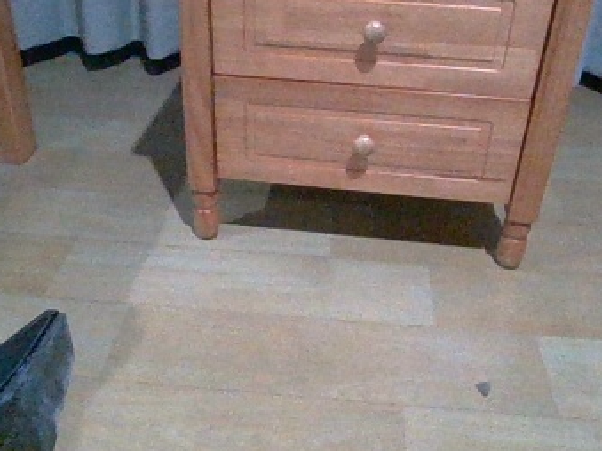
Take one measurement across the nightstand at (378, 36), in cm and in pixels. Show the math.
Real size ≈ 43.0 cm
Opposite edges: (181, 17), (577, 56)
Size in pixels = √((577 - 181)² + (56 - 17)²) = 398 px
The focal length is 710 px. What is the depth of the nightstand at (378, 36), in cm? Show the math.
Depth = focal length · real size / size in pixels = 710 · 43.0 / 398 = 76.7 cm
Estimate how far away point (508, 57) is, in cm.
76.7
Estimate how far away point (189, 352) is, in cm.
80.3
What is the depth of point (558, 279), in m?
0.919
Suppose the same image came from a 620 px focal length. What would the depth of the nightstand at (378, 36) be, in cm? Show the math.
Depth = focal length · real size / size in pixels = 620 · 43.0 / 398 = 67.0 cm
